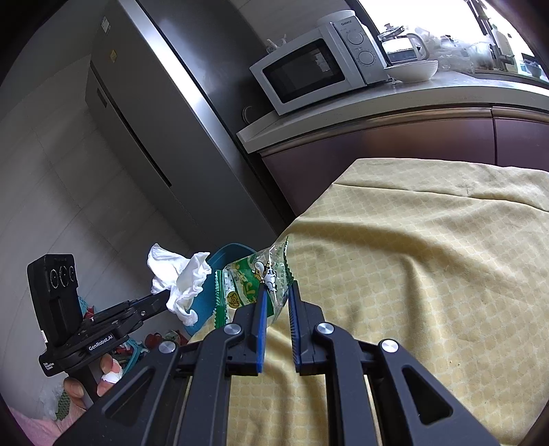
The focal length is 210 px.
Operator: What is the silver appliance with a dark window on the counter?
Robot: It is a microwave oven.
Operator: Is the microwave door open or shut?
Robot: Shut.
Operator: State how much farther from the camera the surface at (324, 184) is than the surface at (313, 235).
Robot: The surface at (324, 184) sits deeper in the scene than the surface at (313, 235), by 37.3 cm.
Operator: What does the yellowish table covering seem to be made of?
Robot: It seems to be made of fabric.
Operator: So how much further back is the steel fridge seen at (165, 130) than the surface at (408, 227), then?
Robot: Along the optical axis, the steel fridge seen at (165, 130) is offset behind the surface at (408, 227) by 46.8 cm.
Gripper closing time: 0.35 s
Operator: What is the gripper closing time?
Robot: The gripper closing time is 0.35 s.
